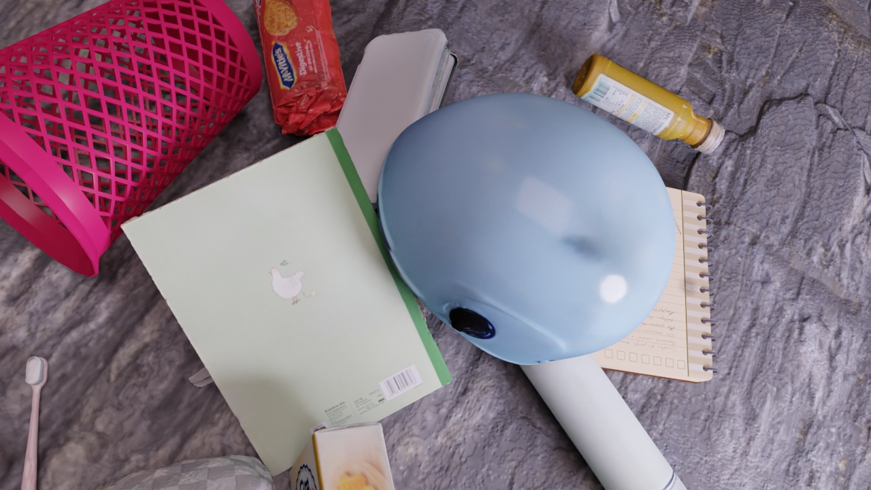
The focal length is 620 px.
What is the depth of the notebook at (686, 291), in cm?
70.3
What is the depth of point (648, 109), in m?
0.73
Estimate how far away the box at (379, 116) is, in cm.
61.9
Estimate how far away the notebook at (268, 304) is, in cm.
52.2
